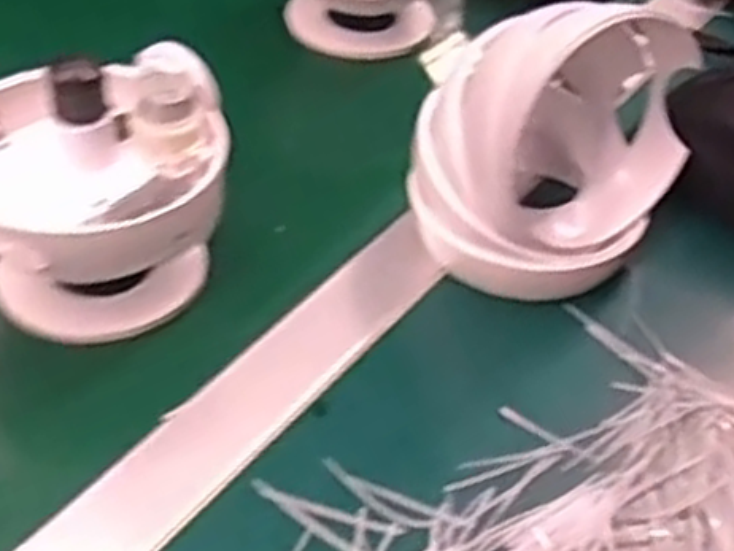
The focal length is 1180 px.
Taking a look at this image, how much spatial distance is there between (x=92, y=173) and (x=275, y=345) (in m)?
0.12

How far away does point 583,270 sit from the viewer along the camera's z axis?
557mm

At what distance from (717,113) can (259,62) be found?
1.014 feet

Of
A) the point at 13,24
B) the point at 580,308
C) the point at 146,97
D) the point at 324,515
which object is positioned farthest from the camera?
the point at 13,24

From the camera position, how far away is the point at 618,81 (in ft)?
1.91

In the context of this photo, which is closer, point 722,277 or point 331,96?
point 722,277

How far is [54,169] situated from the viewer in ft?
1.68

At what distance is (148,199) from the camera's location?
50.9 cm

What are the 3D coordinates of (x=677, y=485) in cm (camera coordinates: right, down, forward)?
(12.6, 8.5, 47.3)

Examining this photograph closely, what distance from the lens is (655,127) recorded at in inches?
22.63

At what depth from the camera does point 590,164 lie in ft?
2.00

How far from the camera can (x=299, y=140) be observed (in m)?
0.77

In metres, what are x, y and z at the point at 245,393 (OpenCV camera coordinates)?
(-0.054, 0.053, 0.536)

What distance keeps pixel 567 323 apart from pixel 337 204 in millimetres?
268

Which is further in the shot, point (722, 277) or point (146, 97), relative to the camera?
point (722, 277)

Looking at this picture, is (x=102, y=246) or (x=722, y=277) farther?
(x=722, y=277)

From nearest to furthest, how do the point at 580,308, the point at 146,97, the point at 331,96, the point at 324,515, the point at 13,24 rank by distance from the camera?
the point at 324,515, the point at 146,97, the point at 580,308, the point at 331,96, the point at 13,24

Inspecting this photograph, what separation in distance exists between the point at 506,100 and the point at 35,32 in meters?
0.46

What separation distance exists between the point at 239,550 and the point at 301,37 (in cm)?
39.7

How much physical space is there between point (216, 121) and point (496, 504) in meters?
0.21

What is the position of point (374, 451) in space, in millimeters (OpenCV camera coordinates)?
(3, 72, 485)

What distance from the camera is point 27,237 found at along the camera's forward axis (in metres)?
0.49

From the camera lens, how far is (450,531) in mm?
454
